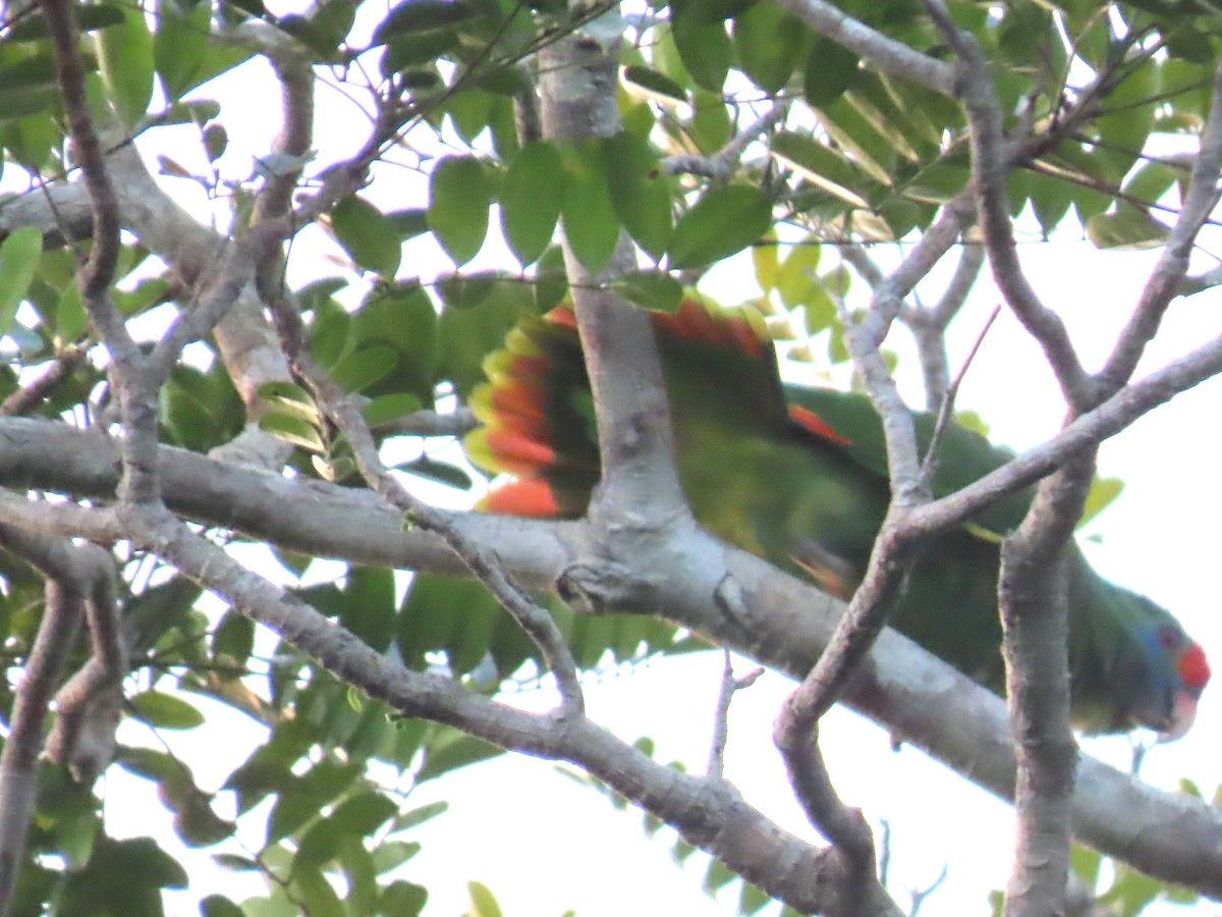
(1) I'm wondering whether the oval leaf located at (532, 201) is less wide than 4 centimetres. True or false?
Solution: true
(2) Give your best guess for how wide the blurred leaf located at (589, 208) is.
Solution: Roughly 2.3 centimetres.
(3) Before I go further, how long is the thin twig located at (949, 403)?
Solution: Approximately 7.4 centimetres.
(4) What is the true length of the blurred leaf located at (589, 208), not its size in pixels?
Solution: 5.7 centimetres end to end.
(5) how far is it the thin twig located at (949, 403) to the blurred leaf located at (589, 208)
Solution: The distance is about 19.6 centimetres.
